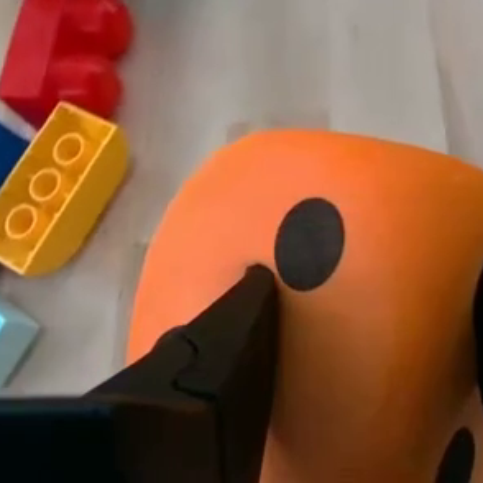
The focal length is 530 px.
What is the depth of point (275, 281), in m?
0.098
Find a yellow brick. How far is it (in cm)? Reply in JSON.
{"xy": [30, 230], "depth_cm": 19.1}
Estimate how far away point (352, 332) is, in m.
0.088
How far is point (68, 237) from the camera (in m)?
0.201
